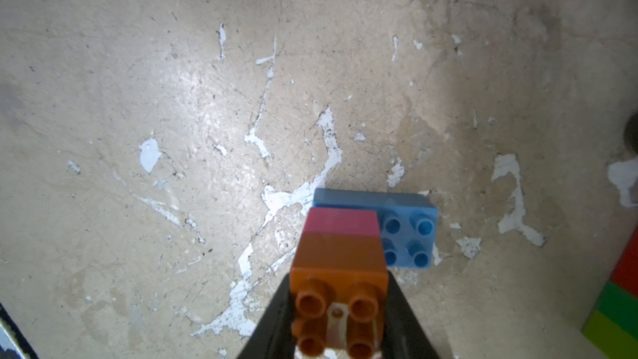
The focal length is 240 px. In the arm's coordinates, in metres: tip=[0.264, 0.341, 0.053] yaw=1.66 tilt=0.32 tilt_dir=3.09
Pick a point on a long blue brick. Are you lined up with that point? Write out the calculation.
Long blue brick: at (406, 212)
Spot straight below the gripper: (335, 286)
Error right in the picture ≈ 0.037 m
Error up in the picture ≈ 0.019 m
Picture right, in the arm's axes = (cos(yaw), sin(yaw)) = (cos(1.66), sin(1.66)) = (-0.089, 0.996)
Picture up, in the arm's axes = (-sin(yaw), cos(yaw)) = (-0.996, -0.089)
Move = error right · picture right + error up · picture up = 0.037 · (-0.089, 0.996) + 0.019 · (-0.996, -0.089) = (-0.022, 0.035) m
New position = tip + move = (0.264, 0.341) + (-0.022, 0.035) = (0.242, 0.376) m
Length of the move = √((-0.022)² + 0.035²) = 0.041 m
Lined up (within 0.02 m)? 0.041 ≥ 0.02, so no
